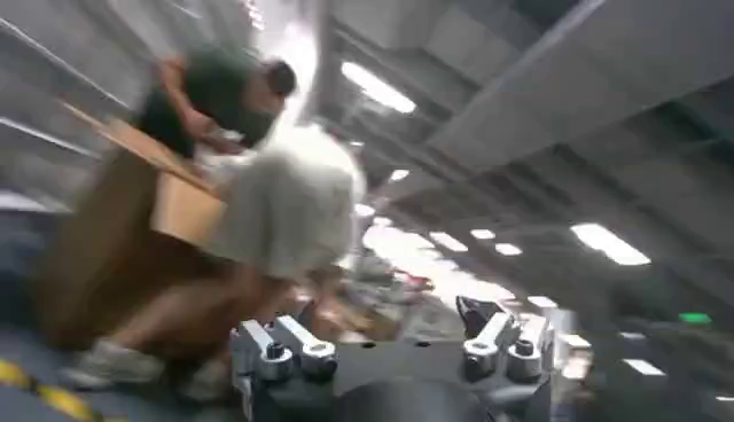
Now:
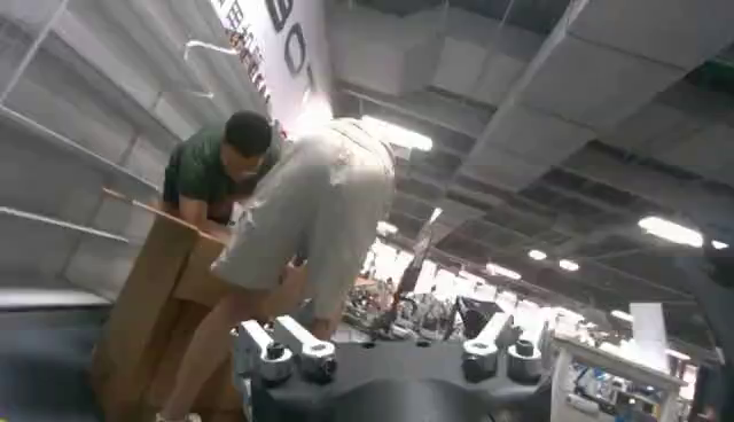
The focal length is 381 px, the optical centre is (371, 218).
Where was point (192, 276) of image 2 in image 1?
[151, 215]
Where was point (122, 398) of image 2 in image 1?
[63, 319]
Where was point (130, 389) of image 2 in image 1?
[72, 311]
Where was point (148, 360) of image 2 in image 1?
[94, 287]
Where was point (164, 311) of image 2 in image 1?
[117, 243]
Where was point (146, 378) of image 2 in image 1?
[90, 304]
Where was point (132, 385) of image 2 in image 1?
[75, 308]
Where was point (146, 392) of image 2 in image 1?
[88, 316]
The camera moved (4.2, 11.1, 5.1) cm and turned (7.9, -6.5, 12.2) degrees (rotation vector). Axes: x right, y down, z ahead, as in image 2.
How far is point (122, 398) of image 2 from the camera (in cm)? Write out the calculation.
Match in image 1: (63, 319)
Lens distortion: small
With the camera's turn undone = (63, 319) rotated by (-7.9, 6.5, -12.2) degrees = (146, 425)
Parallax in y = 425 - 398 = 27 px
Pixels from centre = 425 - 218 = 207 px
Depth = (focal length * move down - pixels from centre * move ahead) / parallax = (381 * 11.1 - 207 * 5.1) / 27 = (4229.1 - 1055.7) / 27 = 3173.4 / 27 = 117.5 cm
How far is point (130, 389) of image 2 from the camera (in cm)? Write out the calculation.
Match in image 1: (72, 311)
Lens distortion: small
With the camera's turn undone = (72, 311) rotated by (-7.9, 6.5, -12.2) degrees = (153, 416)
Parallax in y = 416 - 389 = 27 px
Pixels from centre = 416 - 218 = 198 px
Depth = (focal length * move down - pixels from centre * move ahead) / parallax = (381 * 11.1 - 198 * 5.1) / 27 = (4229.1 - 1009.8) / 27 = 3219.3 / 27 = 119.2 cm
